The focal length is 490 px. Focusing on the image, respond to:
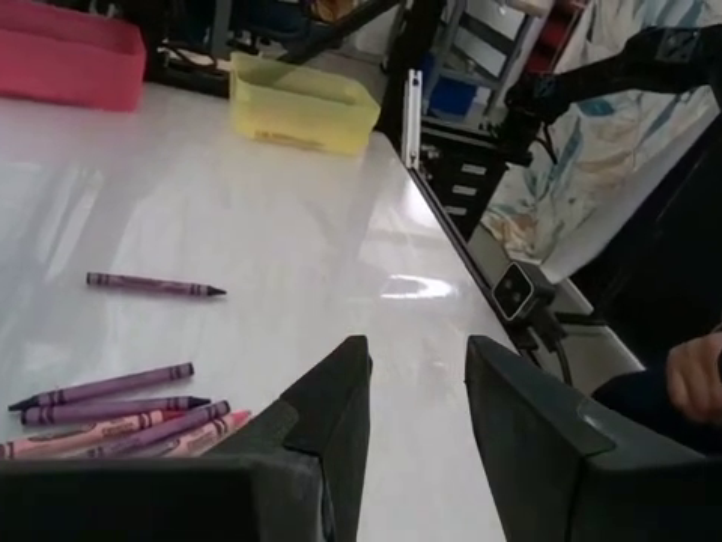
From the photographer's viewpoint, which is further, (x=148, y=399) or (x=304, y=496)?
(x=148, y=399)

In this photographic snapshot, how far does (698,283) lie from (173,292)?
1.99 metres

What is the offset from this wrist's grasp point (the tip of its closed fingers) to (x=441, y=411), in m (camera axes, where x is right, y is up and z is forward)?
(0.045, -0.080, 0.236)

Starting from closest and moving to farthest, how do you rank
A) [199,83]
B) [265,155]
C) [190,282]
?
1. [190,282]
2. [265,155]
3. [199,83]

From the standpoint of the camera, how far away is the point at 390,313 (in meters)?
0.42

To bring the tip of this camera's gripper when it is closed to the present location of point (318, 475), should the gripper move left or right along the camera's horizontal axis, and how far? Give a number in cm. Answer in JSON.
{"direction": "left", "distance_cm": 1.8}

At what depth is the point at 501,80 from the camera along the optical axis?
12.045ft

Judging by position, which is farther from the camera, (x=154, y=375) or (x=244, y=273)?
(x=244, y=273)

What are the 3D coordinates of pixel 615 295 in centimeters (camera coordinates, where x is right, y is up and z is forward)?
(114.8, -11.2, 215.6)

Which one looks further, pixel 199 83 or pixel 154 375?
pixel 199 83

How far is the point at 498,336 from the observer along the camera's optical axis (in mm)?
440

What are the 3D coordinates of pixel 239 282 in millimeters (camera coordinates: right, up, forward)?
(-96, -9, 390)

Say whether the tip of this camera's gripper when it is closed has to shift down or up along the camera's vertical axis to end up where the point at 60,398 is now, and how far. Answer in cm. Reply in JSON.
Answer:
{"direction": "down", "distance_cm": 4.6}

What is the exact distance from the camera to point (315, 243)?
0.47 m

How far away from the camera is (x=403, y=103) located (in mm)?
738

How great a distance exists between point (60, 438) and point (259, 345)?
0.434ft

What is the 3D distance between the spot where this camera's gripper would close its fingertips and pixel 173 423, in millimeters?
203

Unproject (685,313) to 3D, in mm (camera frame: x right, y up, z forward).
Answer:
(1237, -163, 1813)

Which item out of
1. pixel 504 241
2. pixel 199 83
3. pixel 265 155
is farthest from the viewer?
pixel 504 241

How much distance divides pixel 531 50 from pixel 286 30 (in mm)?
2662

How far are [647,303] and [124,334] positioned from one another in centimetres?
215.6

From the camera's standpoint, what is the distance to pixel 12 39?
0.47 metres

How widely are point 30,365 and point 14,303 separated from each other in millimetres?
54

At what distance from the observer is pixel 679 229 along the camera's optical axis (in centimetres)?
188.1

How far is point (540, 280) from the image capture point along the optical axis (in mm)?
437

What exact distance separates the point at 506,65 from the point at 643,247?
2.17 m

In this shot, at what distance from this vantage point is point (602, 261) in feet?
7.49
